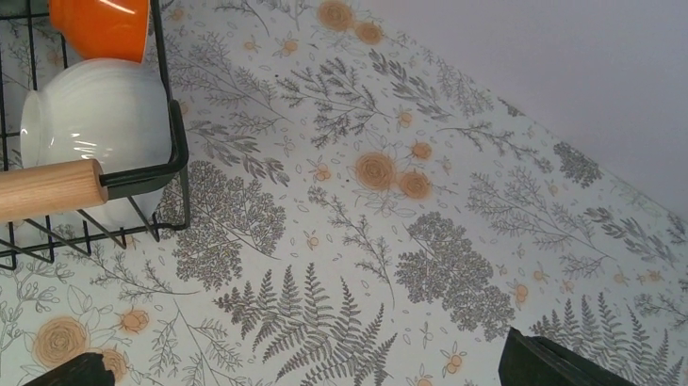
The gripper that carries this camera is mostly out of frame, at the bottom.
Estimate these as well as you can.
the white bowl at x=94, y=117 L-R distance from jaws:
12.6 centimeters to the left
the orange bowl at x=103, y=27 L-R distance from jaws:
14.7 centimeters to the left
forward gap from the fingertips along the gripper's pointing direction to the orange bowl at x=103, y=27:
24.3 centimeters
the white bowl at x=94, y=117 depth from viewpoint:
23.6 centimeters
